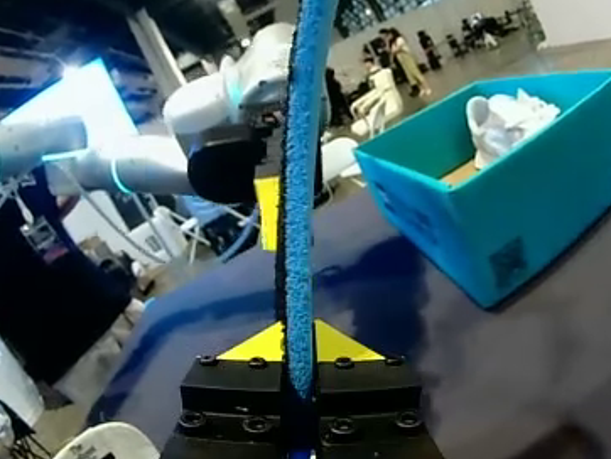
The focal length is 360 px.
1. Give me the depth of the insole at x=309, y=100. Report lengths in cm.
Close to 6.8 cm.
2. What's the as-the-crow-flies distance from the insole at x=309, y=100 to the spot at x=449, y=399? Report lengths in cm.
Somewhere around 28.6 cm.
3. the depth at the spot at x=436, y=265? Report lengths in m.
The camera is 0.439 m from the spot at x=436, y=265.
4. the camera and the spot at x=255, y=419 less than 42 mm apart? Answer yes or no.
no
